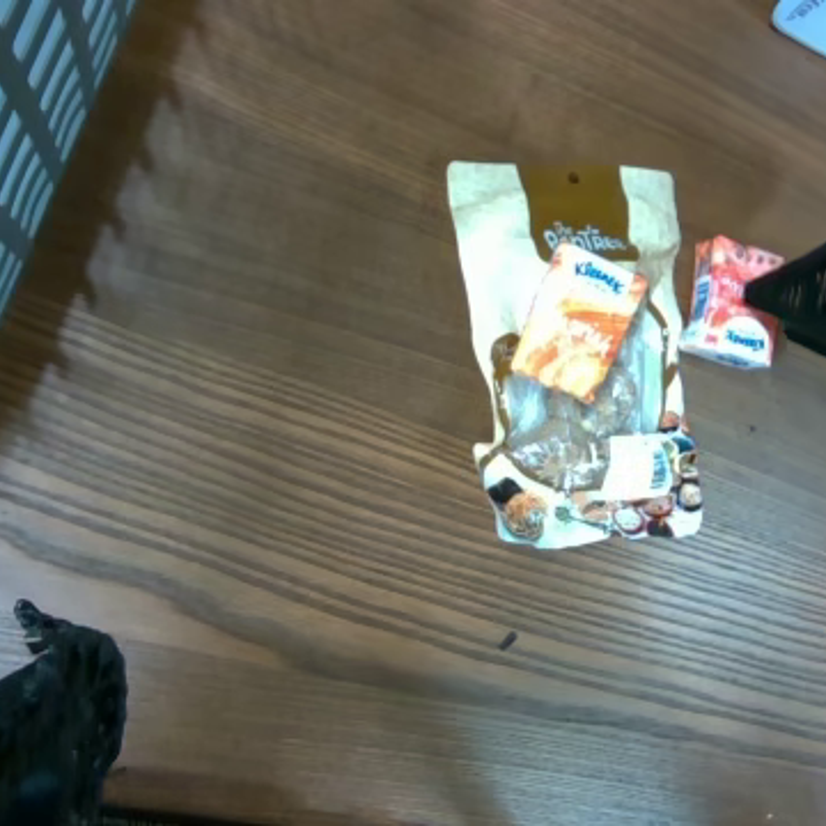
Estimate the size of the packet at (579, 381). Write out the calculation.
Physical size ≈ 22.1 cm
Opposite edges: (559, 167), (594, 540)
Size in the image = √((594 − 559)² + (540 − 167)²) = 375 px
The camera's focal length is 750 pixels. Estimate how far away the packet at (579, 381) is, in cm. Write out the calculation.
Distance from the camera = focal length × physical size ÷ size in the image = 750 × 22.1 ÷ 375 = 44.2 cm
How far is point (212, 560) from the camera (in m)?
0.388
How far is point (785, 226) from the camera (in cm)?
50.7
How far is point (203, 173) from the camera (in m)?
0.385
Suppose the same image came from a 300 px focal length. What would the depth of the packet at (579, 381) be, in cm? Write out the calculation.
Distance from the camera = focal length × physical size ÷ size in the image = 300 × 22.1 ÷ 375 = 17.7 cm
